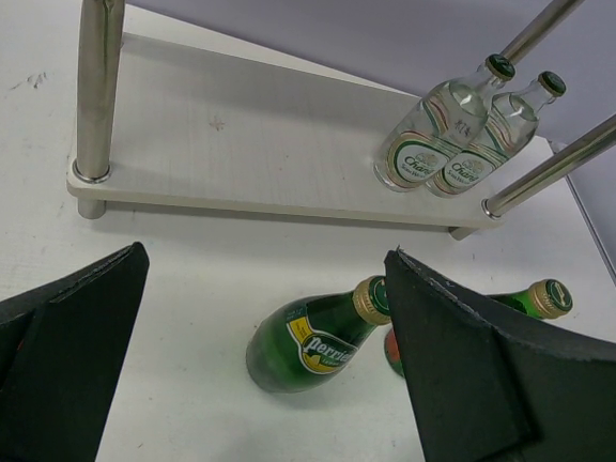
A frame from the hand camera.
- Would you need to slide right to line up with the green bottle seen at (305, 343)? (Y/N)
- Y
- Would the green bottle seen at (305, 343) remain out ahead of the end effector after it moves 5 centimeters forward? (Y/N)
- N
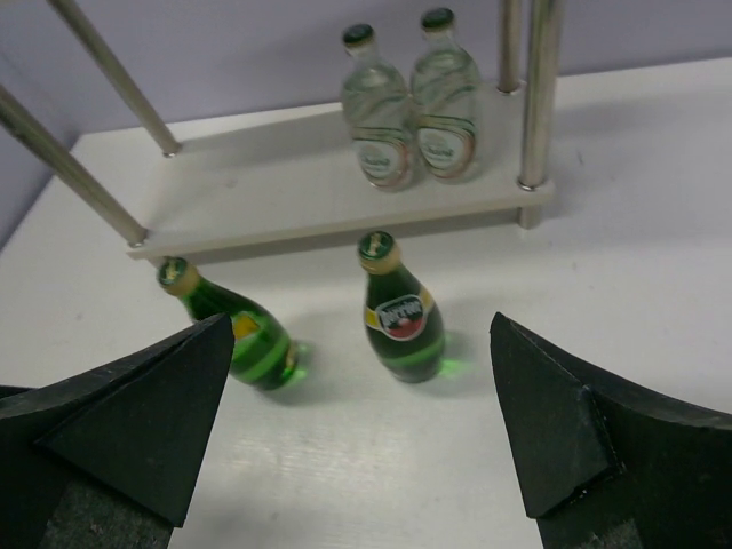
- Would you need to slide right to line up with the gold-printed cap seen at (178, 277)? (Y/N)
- N
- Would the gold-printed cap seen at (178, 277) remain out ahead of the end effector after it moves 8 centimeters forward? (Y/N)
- Y
